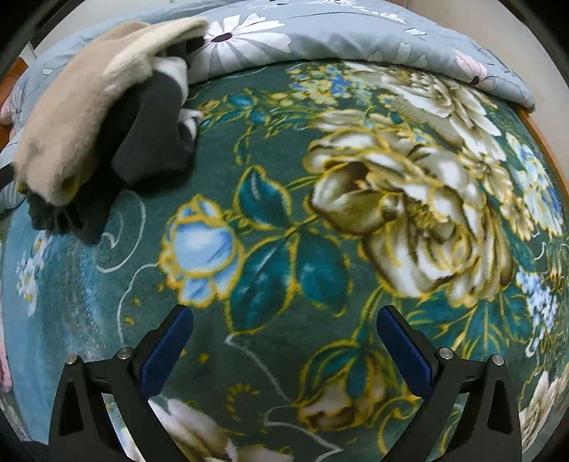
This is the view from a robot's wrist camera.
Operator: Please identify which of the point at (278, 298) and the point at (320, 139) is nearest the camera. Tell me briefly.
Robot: The point at (278, 298) is closer to the camera.
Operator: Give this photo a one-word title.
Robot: Floral
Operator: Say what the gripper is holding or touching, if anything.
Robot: Nothing that can be seen
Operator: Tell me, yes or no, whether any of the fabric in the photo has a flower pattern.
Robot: Yes, it does.
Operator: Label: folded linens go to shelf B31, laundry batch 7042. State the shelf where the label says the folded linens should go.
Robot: The folded linens should go to shelf B31.
